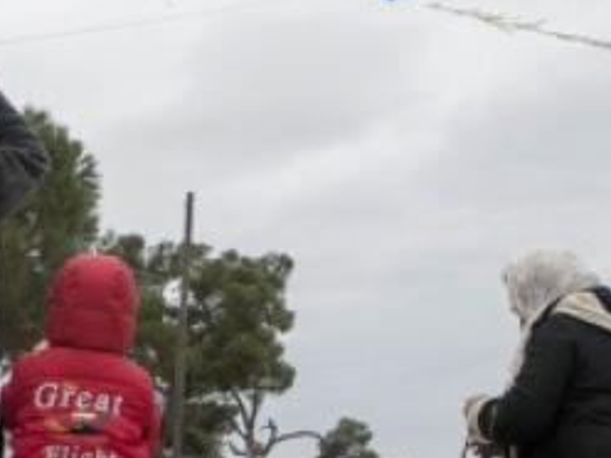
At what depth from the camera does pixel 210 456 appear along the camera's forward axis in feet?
137

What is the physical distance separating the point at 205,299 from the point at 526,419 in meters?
38.8

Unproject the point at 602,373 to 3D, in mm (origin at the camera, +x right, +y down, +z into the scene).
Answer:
(690, 335, 3836)

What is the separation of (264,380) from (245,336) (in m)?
1.22

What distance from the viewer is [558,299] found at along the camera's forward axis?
3.97m

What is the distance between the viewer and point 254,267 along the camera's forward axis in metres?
42.8

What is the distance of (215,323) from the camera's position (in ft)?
138

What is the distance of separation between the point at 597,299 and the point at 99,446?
123 centimetres

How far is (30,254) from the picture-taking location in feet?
74.3

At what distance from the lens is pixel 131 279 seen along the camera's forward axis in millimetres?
3848

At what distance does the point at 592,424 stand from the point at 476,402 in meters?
0.28

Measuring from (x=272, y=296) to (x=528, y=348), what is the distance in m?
38.4

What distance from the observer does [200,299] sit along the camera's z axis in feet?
140

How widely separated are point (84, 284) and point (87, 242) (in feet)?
66.0

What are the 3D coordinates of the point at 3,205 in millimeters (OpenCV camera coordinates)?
(-708, -54, 3906)

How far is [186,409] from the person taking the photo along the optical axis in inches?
1655

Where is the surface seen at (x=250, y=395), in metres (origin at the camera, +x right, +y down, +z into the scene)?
(-1.40, 4.21, 41.89)

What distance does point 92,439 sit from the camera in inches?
144
